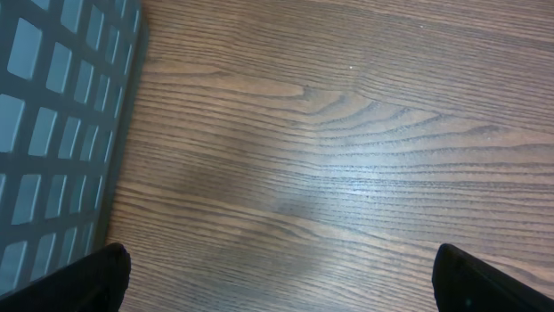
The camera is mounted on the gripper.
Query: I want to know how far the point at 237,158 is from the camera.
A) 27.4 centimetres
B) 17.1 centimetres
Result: A
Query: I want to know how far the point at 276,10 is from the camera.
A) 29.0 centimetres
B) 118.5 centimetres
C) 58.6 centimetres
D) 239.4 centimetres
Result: A
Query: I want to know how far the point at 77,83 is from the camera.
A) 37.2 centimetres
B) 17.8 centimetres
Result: B
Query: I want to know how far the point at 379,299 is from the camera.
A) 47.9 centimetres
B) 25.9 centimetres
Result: B
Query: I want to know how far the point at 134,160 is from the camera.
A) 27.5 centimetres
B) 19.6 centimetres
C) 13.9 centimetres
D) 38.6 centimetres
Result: A
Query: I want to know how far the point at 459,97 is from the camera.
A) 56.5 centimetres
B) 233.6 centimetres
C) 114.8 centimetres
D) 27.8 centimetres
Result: D
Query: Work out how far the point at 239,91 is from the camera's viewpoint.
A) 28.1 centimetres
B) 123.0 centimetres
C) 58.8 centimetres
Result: A
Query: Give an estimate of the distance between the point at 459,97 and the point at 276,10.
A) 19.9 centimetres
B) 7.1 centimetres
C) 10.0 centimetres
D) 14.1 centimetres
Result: A
